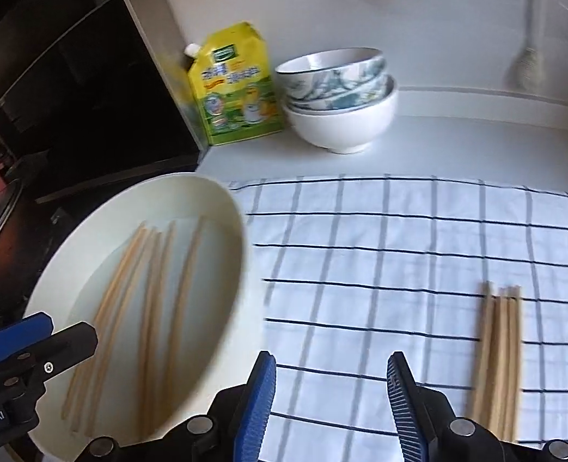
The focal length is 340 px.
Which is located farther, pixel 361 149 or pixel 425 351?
pixel 361 149

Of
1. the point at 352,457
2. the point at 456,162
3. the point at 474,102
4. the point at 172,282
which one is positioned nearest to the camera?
the point at 352,457

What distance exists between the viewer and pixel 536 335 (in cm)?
18.3

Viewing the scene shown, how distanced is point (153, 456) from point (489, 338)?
223mm

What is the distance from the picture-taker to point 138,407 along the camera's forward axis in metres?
0.219

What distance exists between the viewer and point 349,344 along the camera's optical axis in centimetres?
22.8

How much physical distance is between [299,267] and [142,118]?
0.320 meters

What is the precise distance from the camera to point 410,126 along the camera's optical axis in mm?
396

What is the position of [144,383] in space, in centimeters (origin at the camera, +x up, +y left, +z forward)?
(-11.5, 11.6, 23.1)

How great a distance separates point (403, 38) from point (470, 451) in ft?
1.415

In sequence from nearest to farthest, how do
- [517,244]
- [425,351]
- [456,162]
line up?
[425,351]
[517,244]
[456,162]

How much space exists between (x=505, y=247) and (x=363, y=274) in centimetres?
12.7

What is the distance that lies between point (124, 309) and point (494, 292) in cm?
32.3

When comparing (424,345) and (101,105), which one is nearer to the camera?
(424,345)

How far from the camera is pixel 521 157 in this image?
0.316 m

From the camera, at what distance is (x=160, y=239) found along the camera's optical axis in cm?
33.1

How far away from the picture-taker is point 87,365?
0.260 meters

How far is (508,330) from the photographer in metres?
0.192

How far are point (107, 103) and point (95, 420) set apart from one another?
1.268 feet

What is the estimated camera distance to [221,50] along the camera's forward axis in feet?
1.350

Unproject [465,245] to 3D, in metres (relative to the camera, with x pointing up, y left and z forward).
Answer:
(-0.009, -0.151, 0.252)

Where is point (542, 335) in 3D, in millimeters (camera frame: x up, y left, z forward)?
(-70, -187, 181)

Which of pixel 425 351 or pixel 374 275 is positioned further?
pixel 374 275
